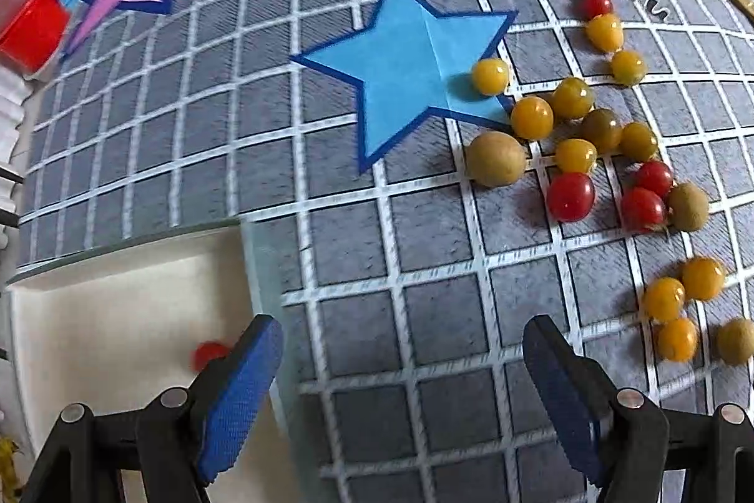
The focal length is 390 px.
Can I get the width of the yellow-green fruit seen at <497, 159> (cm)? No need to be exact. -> 3 centimetres
